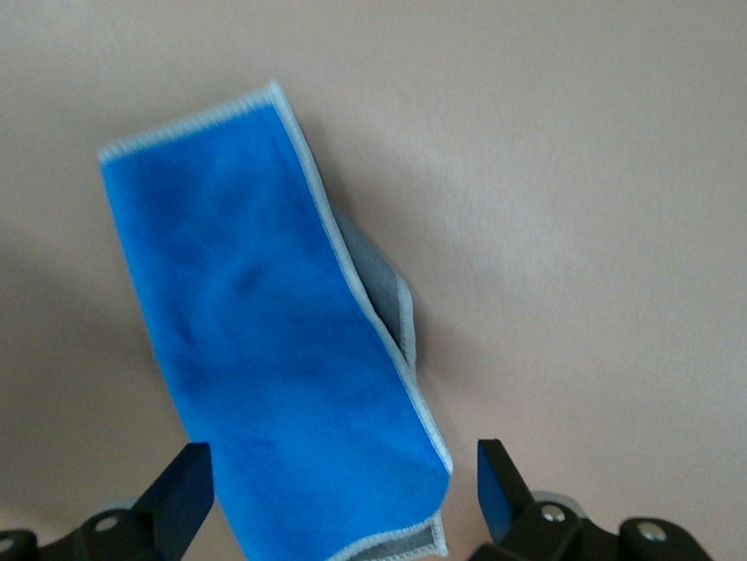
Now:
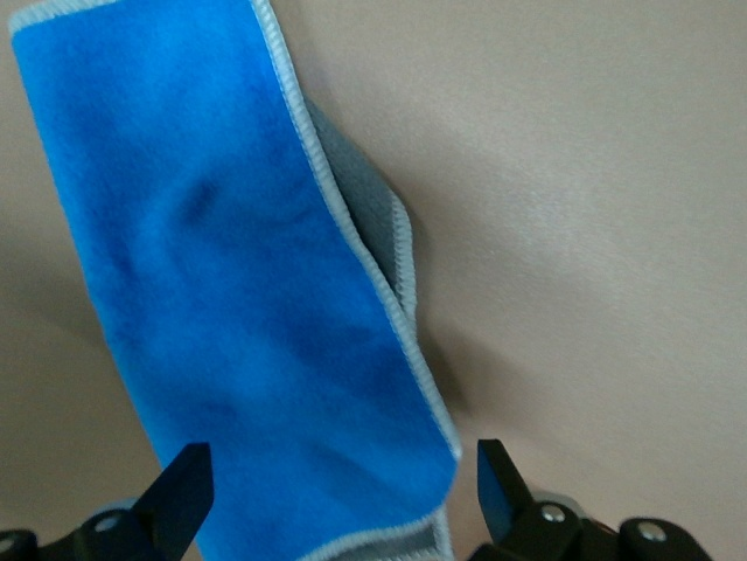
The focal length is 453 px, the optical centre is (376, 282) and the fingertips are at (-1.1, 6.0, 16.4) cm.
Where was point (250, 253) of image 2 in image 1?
[286, 321]
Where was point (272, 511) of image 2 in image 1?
[304, 522]
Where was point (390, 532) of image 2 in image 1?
[399, 533]
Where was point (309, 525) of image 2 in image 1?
[334, 532]
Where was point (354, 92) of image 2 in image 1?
[368, 201]
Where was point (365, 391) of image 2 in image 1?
[380, 426]
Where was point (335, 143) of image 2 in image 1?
[355, 240]
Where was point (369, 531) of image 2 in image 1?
[382, 533]
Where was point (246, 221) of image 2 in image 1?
[284, 298]
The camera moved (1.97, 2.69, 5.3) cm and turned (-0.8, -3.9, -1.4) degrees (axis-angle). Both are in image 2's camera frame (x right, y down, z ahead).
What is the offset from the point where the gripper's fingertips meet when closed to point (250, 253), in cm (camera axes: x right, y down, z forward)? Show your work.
Same point in image 1: (286, 321)
Lens distortion: small
Without the rotation = (286, 321) rotated by (0.8, 3.9, 1.4) degrees = (317, 312)
Parallax in x = 317 - 250 = 67 px
Pixels from centre = 317 - 376 = -59 px
Depth = (focal length * move right - pixels from centre * move ahead) / parallax = (453 * 1.97 - (-59) * 5.3) / 67 = (892.41 - (-312.7)) / 67 = 1205.11 / 67 = 18.0 cm
Right of the camera = (x - centre x) * depth / focal length = (250 - 376) * 18.0 / 453 = -5.0 cm
Down from the camera = (y - centre y) * depth / focal length = (253 - 282) * 18.0 / 453 = -1.2 cm
Offset = (right, down, depth) - fingertips = (-5.0, -1.2, 18.0) - (-1.1, 6.0, 16.4) = (-3.9, -7.2, 1.6) cm
If I closed now, would that point be between the fingertips? no
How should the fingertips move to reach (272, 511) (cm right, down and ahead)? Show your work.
Same point in image 1: (304, 522)
Lens distortion: small
Without the rotation = (304, 522) rotated by (0.8, 3.9, 1.4) degrees = (330, 510)
Parallax in x = 330 - 272 = 58 px
Pixels from centre = 330 - 376 = -46 px
Depth = (focal length * move right - pixels from centre * move ahead) / parallax = (453 * 1.97 - (-46) * 5.3) / 58 = (892.41 - (-243.8)) / 58 = 1136.21 / 58 = 19.6 cm
Right of the camera = (x - centre x) * depth / focal length = (272 - 376) * 19.6 / 453 = -4.5 cm
Down from the camera = (y - centre y) * depth / focal length = (511 - 282) * 19.6 / 453 = 9.9 cm
Offset = (right, down, depth) - fingertips = (-4.5, 9.9, 19.6) - (-1.1, 6.0, 16.4) = (-3.4, 3.9, 3.2) cm
If I closed now, would that point be between the fingertips? no
